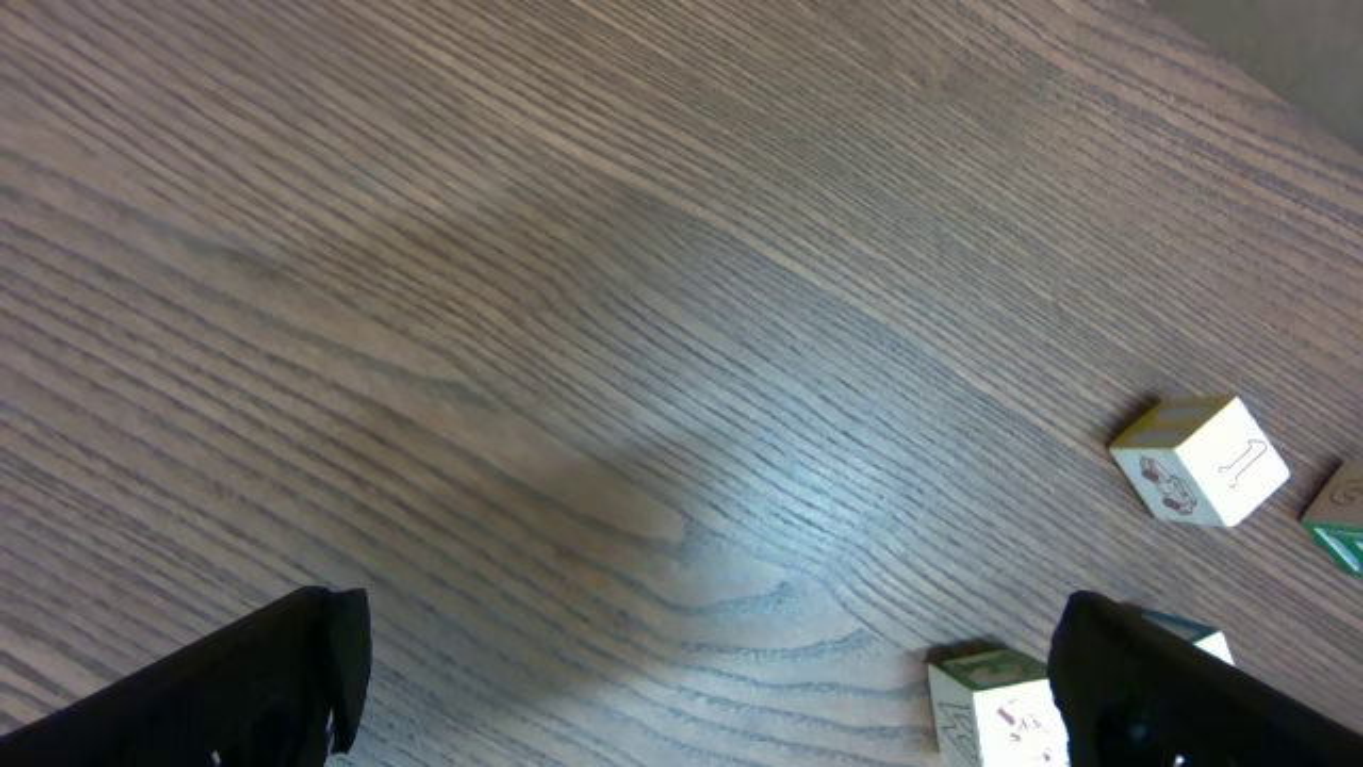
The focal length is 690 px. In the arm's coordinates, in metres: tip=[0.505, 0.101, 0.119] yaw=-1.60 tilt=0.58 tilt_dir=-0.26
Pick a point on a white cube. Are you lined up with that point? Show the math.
White cube: pixel (1002, 725)
Spot straight below the gripper: (622, 535)
Error right in the image ≈ 0.108 m
Error up in the image ≈ -0.051 m
Image right, in the arm's axes = (cos(yaw), sin(yaw)) = (cos(-1.60), sin(-1.60)) = (-0.029, -1.000)
Image up, in the arm's axes = (-sin(yaw), cos(yaw)) = (1.000, -0.029)
Move = error right × image right + error up × image up = 0.108 × (-0.029, -1.000) + (-0.051) × (1.000, -0.029) = (-0.054, -0.107) m
Target = tip + move = (0.505, 0.101) + (-0.054, -0.107) = (0.451, -0.006) m
Length of the move = √((-0.054)² + (-0.107)²) = 0.120 m
Lined up (within 0.02 m)? 0.120 ≥ 0.02, so no
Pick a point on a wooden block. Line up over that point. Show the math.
Wooden block: pixel (1204, 467)
Spot straight below the gripper: (622, 535)
Error right in the image ≈ 0.176 m
Error up in the image ≈ 0.023 m
Image right, in the arm's axes = (cos(yaw), sin(yaw)) = (cos(-1.60), sin(-1.60)) = (-0.029, -1.000)
Image up, in the arm's axes = (-sin(yaw), cos(yaw)) = (1.000, -0.029)
Move = error right × image right + error up × image up = 0.176 × (-0.029, -1.000) + 0.023 × (1.000, -0.029) = (0.018, -0.177) m
Target = tip + move = (0.505, 0.101) + (0.018, -0.177) = (0.523, -0.076) m
Length of the move = √(0.018² + (-0.177)²) = 0.178 m
Already lined up (within 0.02 m)? 0.178 ≥ 0.02, so no
